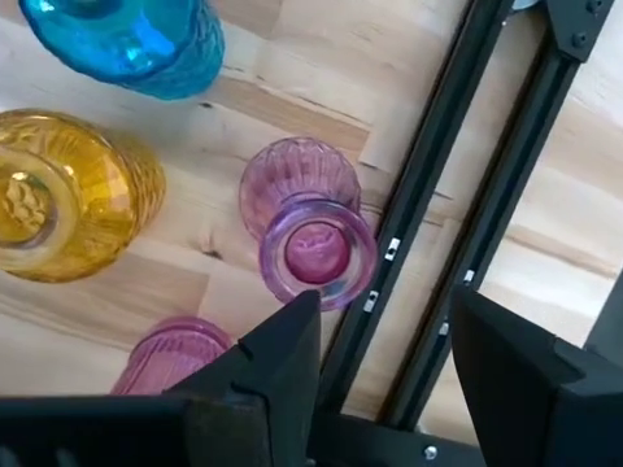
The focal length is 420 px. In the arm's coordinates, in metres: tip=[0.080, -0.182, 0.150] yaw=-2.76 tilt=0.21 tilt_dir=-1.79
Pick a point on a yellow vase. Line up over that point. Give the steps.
Yellow vase: at (49, 188)
Where the gripper would land: (368, 275)
Error right in the picture: about -0.113 m
Error up in the picture: about 0.026 m
Picture right, in the arm's axes = (cos(yaw), sin(yaw)) = (cos(-2.76), sin(-2.76)) = (-0.928, -0.372)
Picture up, in the arm's axes = (-sin(yaw), cos(yaw)) = (0.372, -0.928)
Move = error right * picture right + error up * picture up = -0.113 * (-0.928, -0.372) + 0.026 * (0.372, -0.928) = (0.115, 0.018) m
Target = tip + move = (0.080, -0.182) + (0.115, 0.018) = (0.195, -0.164) m
Distance to move = sqrt(0.115^2 + 0.018^2) = 0.116 m
Lined up before the move (within 0.02 m)? 0.116 >= 0.02, so no
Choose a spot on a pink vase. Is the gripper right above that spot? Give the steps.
Pink vase: at (183, 344)
Where the gripper would land: (368, 275)
Error right in the picture: about -0.090 m
Error up in the picture: about -0.072 m
Picture right, in the arm's axes = (cos(yaw), sin(yaw)) = (cos(-2.76), sin(-2.76)) = (-0.928, -0.372)
Picture up, in the arm's axes = (-sin(yaw), cos(yaw)) = (0.372, -0.928)
Move = error right * picture right + error up * picture up = -0.090 * (-0.928, -0.372) + (-0.072) * (0.372, -0.928) = (0.057, 0.100) m
Target = tip + move = (0.080, -0.182) + (0.057, 0.100) = (0.137, -0.082) m
Distance to move = sqrt(0.057^2 + 0.100^2) = 0.115 m
Lined up (within 0.02 m)? 0.115 >= 0.02, so no
